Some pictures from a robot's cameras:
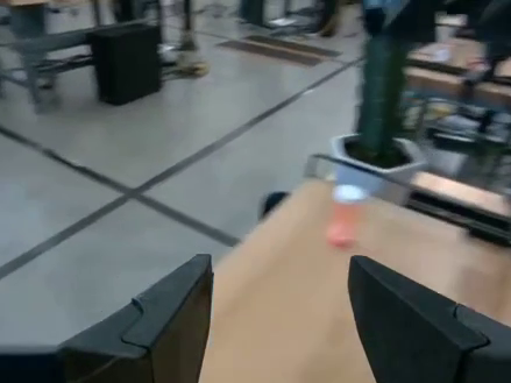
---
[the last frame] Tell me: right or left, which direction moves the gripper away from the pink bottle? left
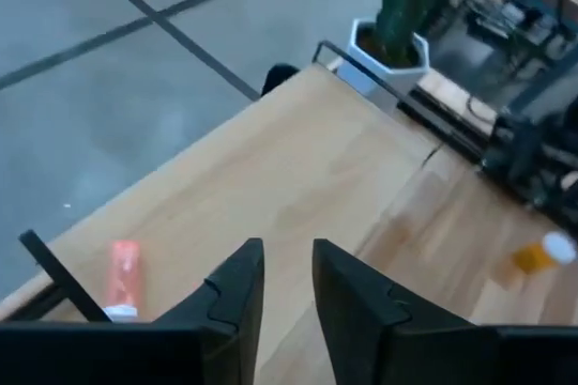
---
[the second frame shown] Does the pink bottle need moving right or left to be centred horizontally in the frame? right
